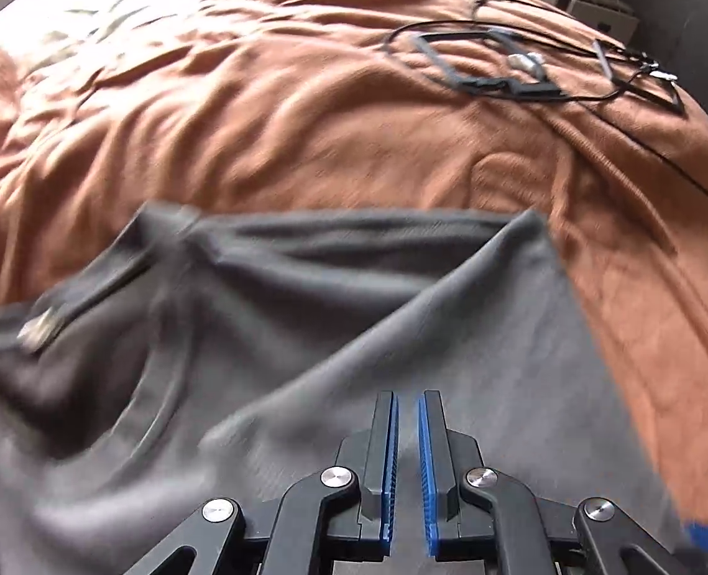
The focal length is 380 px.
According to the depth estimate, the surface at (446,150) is 0.21 m from the camera.
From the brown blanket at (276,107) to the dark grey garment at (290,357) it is 0.15 m.
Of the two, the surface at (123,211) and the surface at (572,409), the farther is the surface at (123,211).
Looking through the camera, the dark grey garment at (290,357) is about 0.17 m away.
